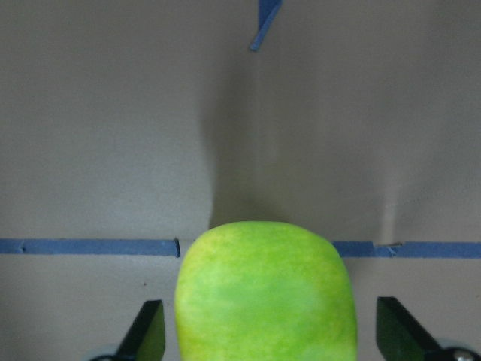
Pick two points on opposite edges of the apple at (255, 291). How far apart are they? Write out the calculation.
Physical size ≈ 7.1 cm
Edges: (176, 291), (351, 291)
Apparent size = 351 − 176 = 175 px
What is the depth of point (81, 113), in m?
0.16
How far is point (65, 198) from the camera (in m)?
0.18
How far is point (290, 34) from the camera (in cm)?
14.3
